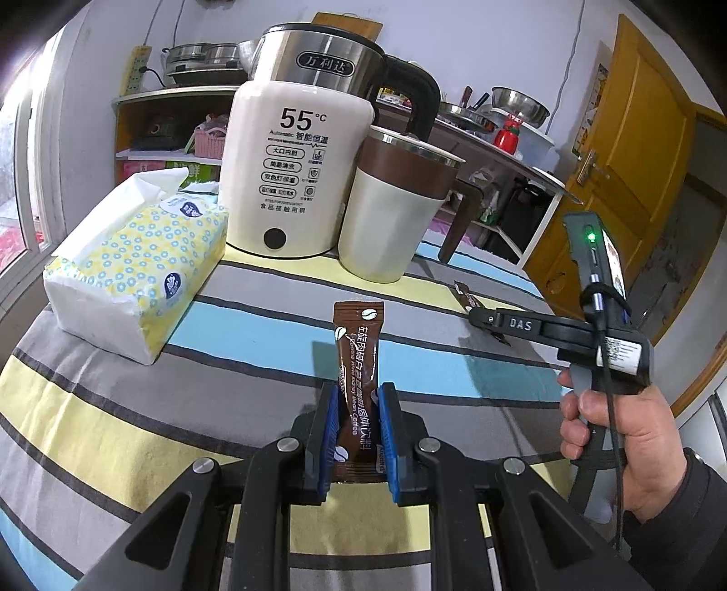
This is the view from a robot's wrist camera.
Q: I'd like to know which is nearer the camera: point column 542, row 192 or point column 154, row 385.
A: Point column 154, row 385
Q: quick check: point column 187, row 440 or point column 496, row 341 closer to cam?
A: Point column 187, row 440
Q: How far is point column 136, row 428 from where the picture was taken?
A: 102 mm
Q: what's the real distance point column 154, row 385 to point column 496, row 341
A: 286 mm
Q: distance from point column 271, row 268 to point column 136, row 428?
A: 172 mm
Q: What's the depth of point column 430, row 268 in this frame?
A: 327 mm
